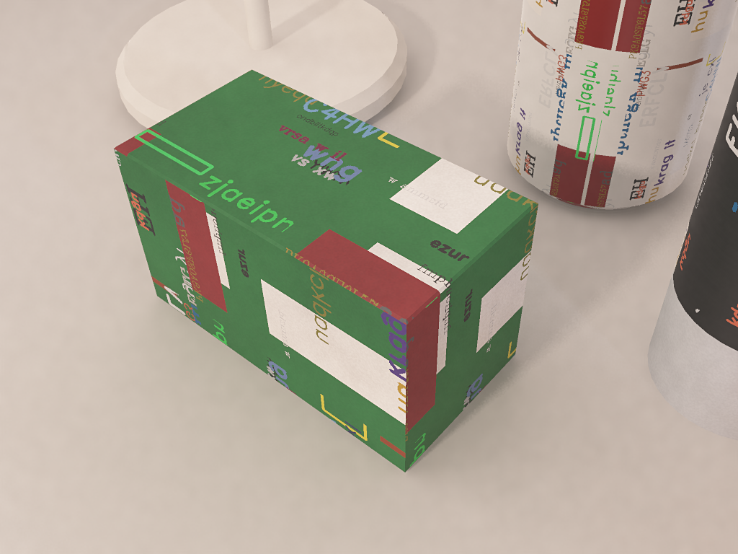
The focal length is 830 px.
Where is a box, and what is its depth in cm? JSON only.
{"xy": [333, 257], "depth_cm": 23.5}
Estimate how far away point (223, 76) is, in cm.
41.0
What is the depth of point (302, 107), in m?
0.29
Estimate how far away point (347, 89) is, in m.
0.40
